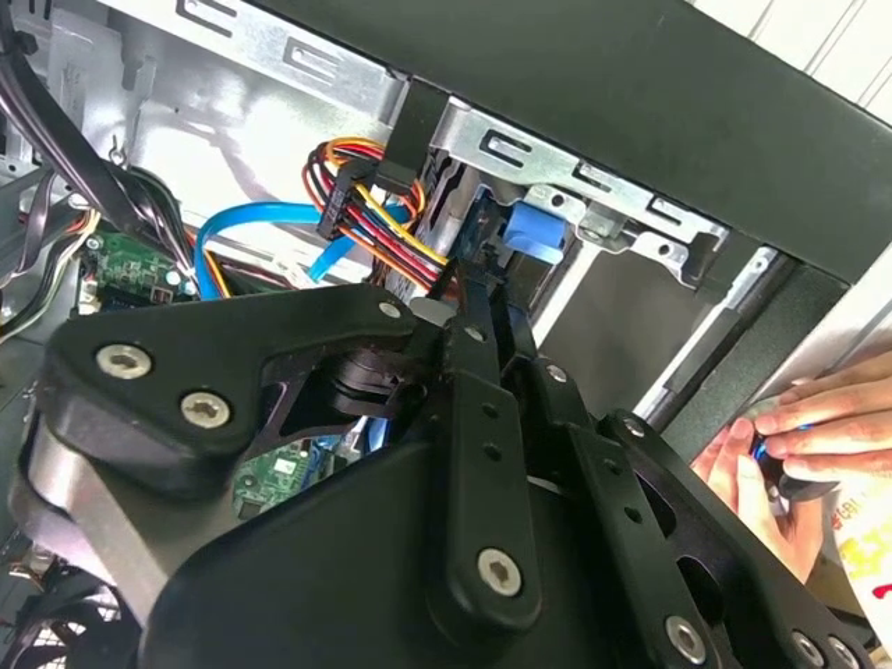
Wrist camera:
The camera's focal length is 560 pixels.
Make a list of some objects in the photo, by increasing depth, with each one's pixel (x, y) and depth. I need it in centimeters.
- black cable: [25, 102]; 15.1 cm
- blue plastic latch: [531, 232]; 15.2 cm
- multicolored wire bundle: [367, 222]; 15.7 cm
- blue flat cable: [265, 212]; 18.1 cm
- black cable: [36, 220]; 21.4 cm
- black cable: [145, 206]; 21.6 cm
- black cable: [163, 225]; 22.8 cm
- black cable: [167, 205]; 22.9 cm
- multicolored wire bundle: [67, 247]; 28.4 cm
- green circuit board: [121, 262]; 29.8 cm
- green circuit board: [262, 482]; 39.2 cm

